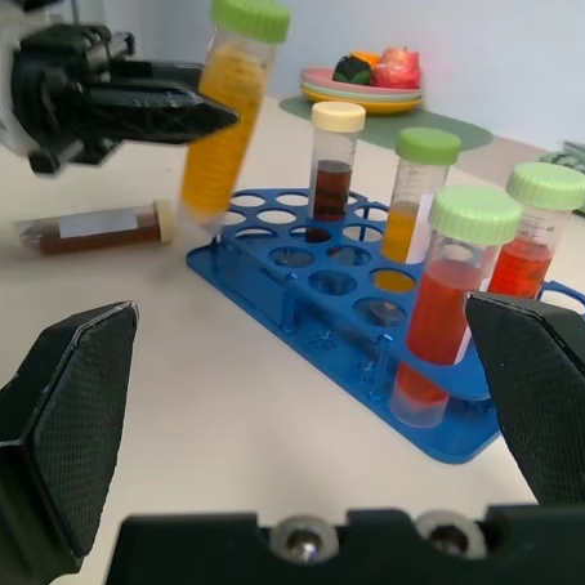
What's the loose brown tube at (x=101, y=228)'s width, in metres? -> 0.028
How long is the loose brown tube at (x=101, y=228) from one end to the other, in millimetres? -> 108
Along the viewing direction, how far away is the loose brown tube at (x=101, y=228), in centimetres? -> 37.6
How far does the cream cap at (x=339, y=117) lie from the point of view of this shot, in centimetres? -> 31.2
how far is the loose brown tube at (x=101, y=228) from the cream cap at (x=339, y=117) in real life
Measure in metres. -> 0.188
